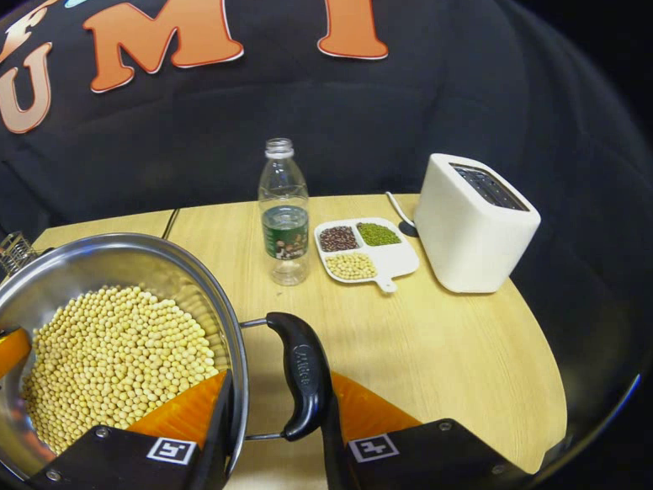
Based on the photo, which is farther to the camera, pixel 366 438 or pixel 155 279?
pixel 155 279

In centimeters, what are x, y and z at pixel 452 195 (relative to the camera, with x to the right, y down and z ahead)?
(18.0, -8.1, 36.0)

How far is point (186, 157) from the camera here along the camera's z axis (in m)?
0.535

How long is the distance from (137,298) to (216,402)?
15.2cm

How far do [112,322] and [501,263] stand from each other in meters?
0.453

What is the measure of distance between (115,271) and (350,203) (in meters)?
0.502

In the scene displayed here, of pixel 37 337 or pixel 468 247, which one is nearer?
pixel 37 337

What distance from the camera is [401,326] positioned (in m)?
0.354

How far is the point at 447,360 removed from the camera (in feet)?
1.016

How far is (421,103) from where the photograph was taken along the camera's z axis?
1.765ft

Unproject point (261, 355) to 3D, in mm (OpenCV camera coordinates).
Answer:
(-72, 147, 295)

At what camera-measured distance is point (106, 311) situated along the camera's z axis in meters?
0.172

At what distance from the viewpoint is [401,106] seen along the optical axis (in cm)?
54.3

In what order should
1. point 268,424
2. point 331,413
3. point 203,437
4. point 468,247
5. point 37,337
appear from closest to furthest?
1. point 203,437
2. point 331,413
3. point 37,337
4. point 268,424
5. point 468,247

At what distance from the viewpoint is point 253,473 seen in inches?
7.03

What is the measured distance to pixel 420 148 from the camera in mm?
623

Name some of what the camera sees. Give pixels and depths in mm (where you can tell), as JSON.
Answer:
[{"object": "water bottle", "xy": [284, 215]}, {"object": "pot", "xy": [98, 257], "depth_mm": 172}, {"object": "white toaster", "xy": [474, 223], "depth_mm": 308}]

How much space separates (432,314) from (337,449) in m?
0.344
